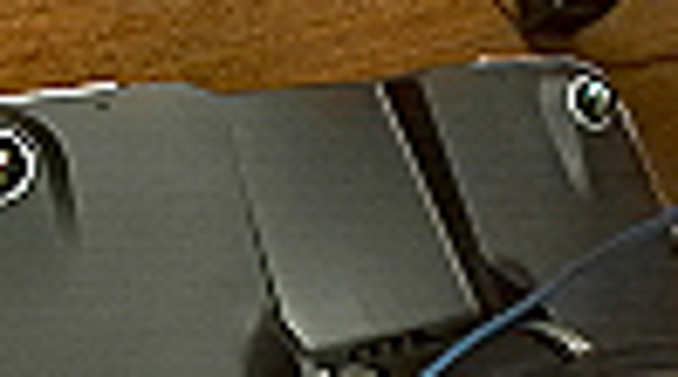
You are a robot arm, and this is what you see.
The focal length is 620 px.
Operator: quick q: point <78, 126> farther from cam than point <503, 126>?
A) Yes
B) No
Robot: B
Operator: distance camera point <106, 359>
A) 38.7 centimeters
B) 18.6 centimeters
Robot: A
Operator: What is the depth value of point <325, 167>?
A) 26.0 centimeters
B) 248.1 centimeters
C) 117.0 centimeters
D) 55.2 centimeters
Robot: D
